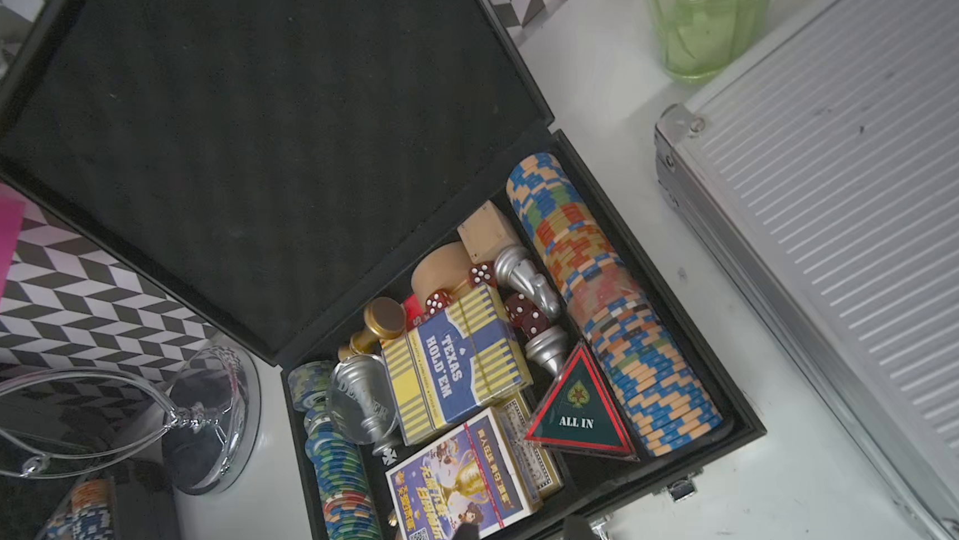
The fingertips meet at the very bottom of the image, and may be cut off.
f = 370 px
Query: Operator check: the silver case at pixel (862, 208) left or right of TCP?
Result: right
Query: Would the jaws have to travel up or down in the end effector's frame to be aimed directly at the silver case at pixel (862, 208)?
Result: Up
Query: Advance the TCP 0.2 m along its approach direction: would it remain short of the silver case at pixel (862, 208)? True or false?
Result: False
